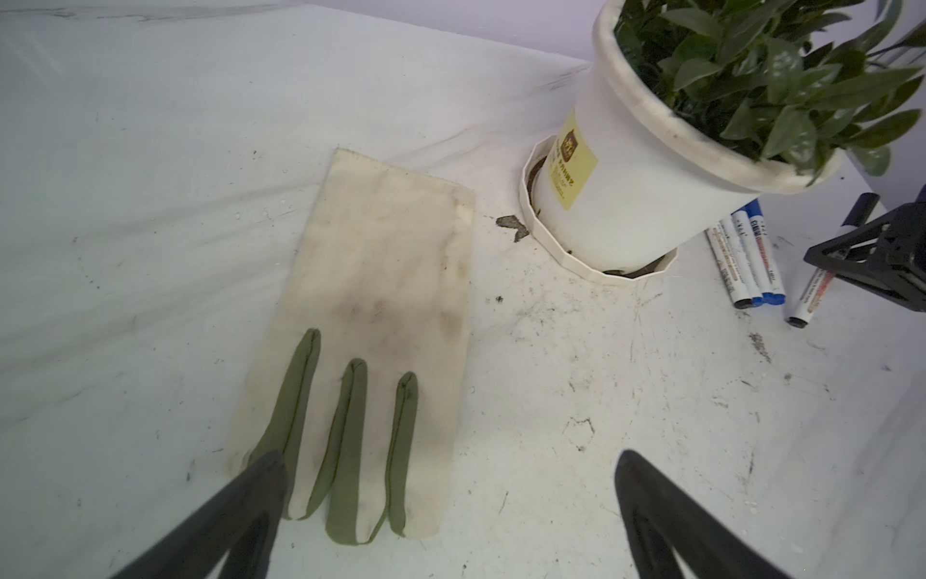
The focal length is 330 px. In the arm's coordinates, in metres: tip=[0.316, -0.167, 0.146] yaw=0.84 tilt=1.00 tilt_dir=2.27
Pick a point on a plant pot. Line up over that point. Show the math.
Plant pot: pixel (638, 182)
Spot straight below the gripper: (410, 479)
Offset right in the picture ≈ 0.120 m
Offset up in the picture ≈ 0.146 m
Picture right, in the arm's axes = (cos(yaw), sin(yaw)) = (cos(0.84), sin(0.84)) = (0.667, 0.745)
Picture up, in the arm's axes = (-sin(yaw), cos(yaw)) = (-0.745, 0.667)
Move = offset right · picture right + offset up · picture up = 0.120 · (0.667, 0.745) + 0.146 · (-0.745, 0.667) = (-0.029, 0.187) m
New position = tip + move = (0.316, -0.167) + (-0.029, 0.187) = (0.287, 0.020) m
Length of the move = √((-0.029)² + 0.187²) = 0.189 m
Already lined up (within 0.02 m)? 0.189 ≥ 0.02, so no
